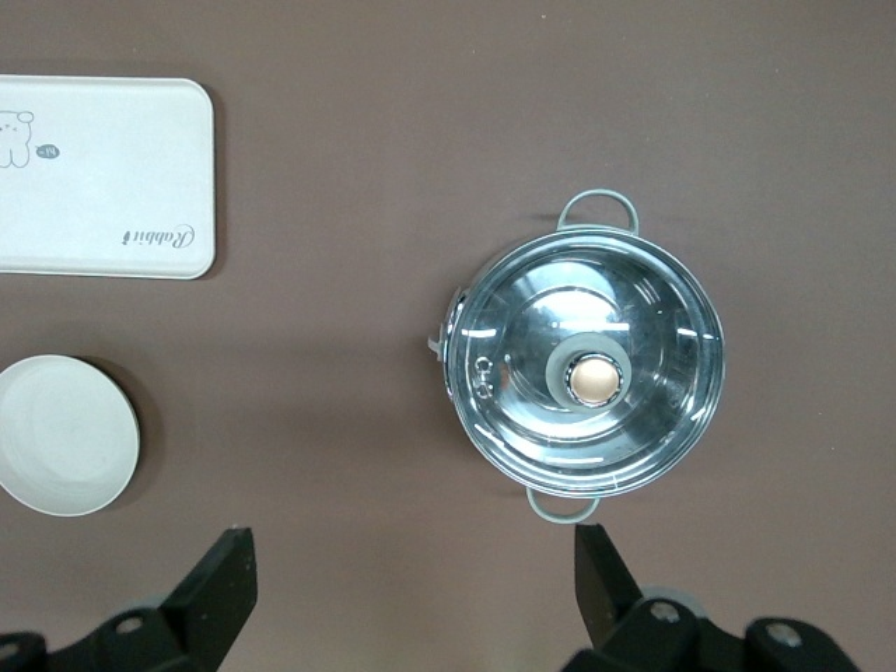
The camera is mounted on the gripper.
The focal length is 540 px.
Compared with the jaws, the pot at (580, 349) is off to the right.
The approach-axis offset between the TCP and the pot is 27.7cm.
For the arm to point straight at the pot, its up/down shift in the gripper's own frame is 1.9cm up.
